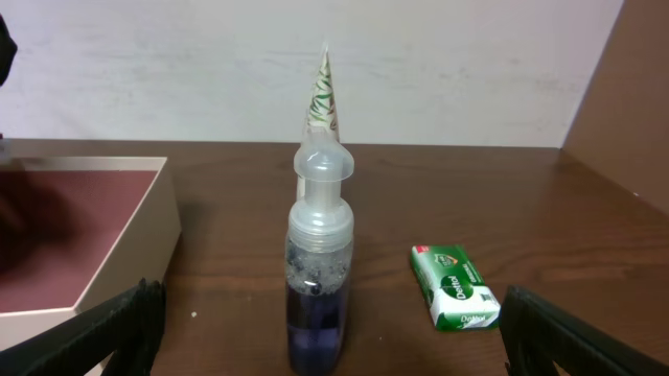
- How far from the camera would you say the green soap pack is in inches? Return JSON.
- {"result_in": 11}
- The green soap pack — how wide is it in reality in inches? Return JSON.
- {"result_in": 2}
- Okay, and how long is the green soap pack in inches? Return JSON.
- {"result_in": 3}
